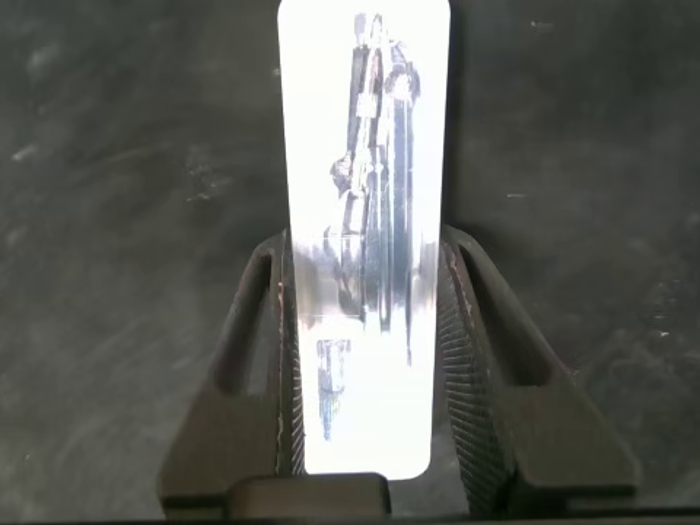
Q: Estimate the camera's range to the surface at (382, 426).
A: roughly 12.6 centimeters
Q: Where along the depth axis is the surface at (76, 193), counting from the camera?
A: roughly 11.5 centimeters
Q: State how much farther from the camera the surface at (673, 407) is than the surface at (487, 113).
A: roughly 3.4 centimeters
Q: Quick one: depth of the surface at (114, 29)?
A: roughly 10.4 centimeters
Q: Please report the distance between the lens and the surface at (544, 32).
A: roughly 11.4 centimeters
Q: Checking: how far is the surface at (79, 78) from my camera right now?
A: roughly 10.6 centimeters
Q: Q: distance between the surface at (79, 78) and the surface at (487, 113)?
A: roughly 9.9 centimeters
